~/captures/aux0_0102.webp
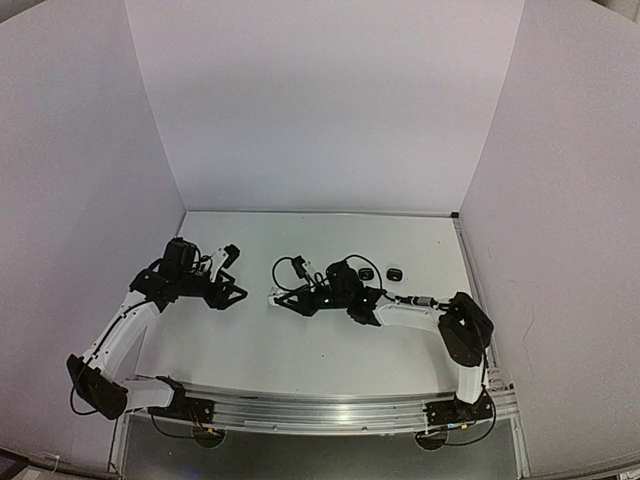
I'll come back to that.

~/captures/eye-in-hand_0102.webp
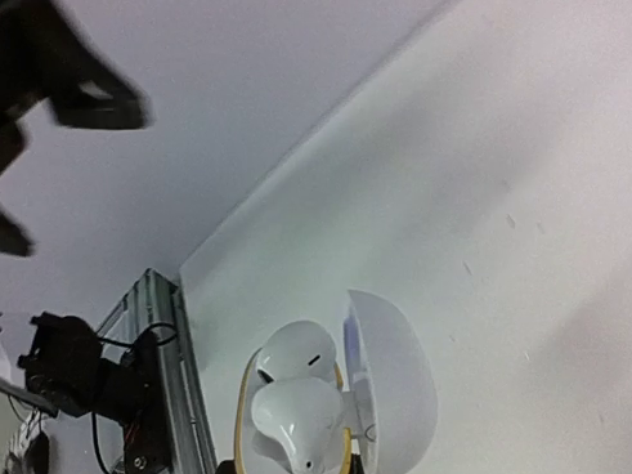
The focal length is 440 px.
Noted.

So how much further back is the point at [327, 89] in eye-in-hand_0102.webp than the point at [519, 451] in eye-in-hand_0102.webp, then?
The point at [327, 89] in eye-in-hand_0102.webp is farther by 325 millimetres.
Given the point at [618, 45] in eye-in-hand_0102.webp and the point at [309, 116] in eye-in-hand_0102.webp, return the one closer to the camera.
Should be the point at [618, 45] in eye-in-hand_0102.webp.
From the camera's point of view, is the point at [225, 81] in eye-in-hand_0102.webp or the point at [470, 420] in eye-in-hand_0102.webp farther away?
It's the point at [225, 81] in eye-in-hand_0102.webp.
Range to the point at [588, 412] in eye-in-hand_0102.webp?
The camera is 205 millimetres from the point at [588, 412] in eye-in-hand_0102.webp.
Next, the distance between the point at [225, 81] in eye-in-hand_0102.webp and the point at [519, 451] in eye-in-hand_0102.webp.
Looks like 472 millimetres.
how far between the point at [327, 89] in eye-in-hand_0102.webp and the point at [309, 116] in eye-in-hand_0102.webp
Looks like 42 millimetres.
